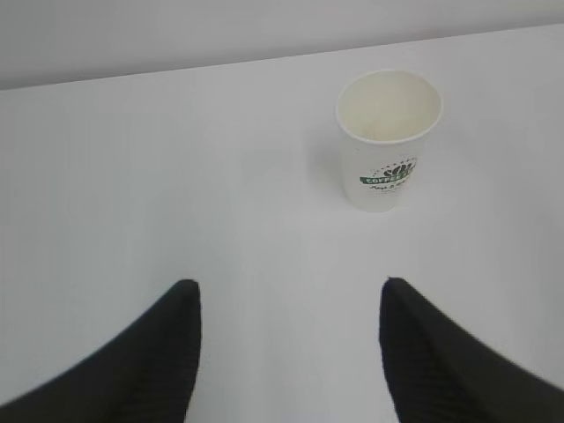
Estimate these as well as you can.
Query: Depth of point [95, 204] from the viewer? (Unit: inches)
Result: about 18.0 inches
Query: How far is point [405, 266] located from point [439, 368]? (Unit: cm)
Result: about 32.4 centimetres
